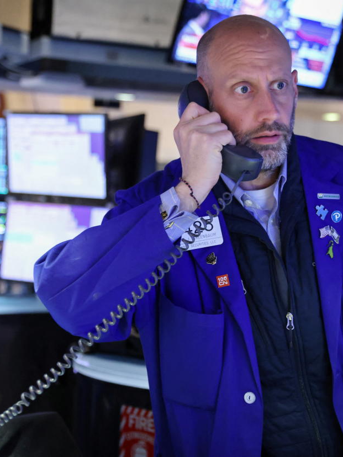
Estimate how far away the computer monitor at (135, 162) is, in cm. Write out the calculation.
Edges: (112, 119), (112, 200)
Actual size ≈ 36.4 cm
Apparent size = 200 − 119 = 81 px
Focal length ≈ 690 px
Depth = focal length × actual size ÷ apparent size = 690 × 36.4 ÷ 81 = 310.1 cm
